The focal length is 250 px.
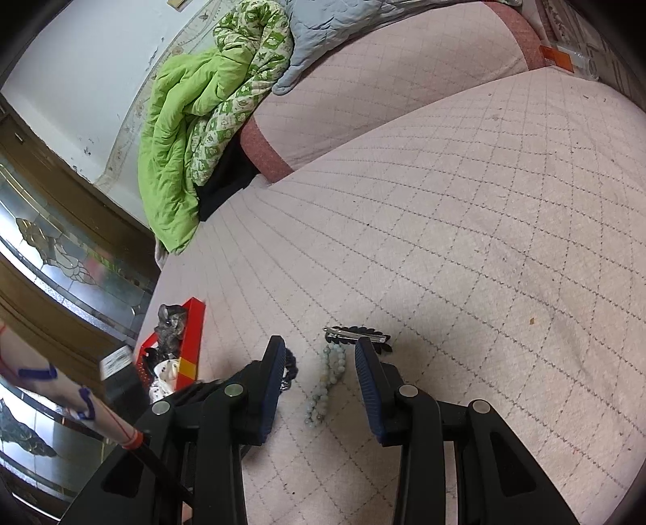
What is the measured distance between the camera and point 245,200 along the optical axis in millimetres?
588

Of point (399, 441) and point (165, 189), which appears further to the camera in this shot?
point (165, 189)

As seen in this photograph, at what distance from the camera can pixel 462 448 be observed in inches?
2.23

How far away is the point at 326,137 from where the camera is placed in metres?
0.47

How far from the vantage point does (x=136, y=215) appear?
1.02 meters

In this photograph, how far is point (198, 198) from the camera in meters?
0.69

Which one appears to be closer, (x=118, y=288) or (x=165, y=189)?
(x=165, y=189)

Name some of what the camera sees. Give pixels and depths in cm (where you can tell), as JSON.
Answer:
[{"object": "hair clip", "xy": [357, 332]}, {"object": "bead bracelet", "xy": [325, 383]}, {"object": "stained-glass door", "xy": [53, 250]}, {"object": "green quilt", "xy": [194, 120], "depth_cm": 55.1}]

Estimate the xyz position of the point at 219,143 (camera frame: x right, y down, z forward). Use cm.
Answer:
(-25.3, -34.3, 52.9)

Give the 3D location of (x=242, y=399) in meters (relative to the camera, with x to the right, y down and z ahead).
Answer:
(-0.026, 0.040, 0.073)

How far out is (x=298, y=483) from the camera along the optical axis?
149mm

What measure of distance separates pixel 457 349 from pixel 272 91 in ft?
1.92

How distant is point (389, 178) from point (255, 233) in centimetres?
26.5

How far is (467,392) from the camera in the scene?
0.13 m

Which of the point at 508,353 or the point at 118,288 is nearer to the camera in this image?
the point at 508,353

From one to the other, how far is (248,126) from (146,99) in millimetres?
601

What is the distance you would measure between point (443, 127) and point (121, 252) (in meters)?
1.35

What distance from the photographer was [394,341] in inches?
7.17
